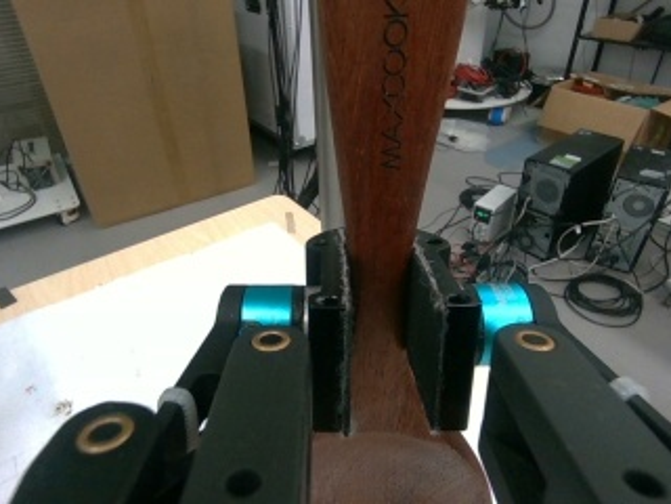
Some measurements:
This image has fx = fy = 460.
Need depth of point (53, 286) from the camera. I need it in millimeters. 618 mm
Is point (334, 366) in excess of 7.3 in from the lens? no
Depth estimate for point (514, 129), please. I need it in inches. 109.2 in
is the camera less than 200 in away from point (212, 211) yes
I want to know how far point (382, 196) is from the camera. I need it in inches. 3.2 in
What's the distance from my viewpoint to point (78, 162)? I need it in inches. 67.3 in
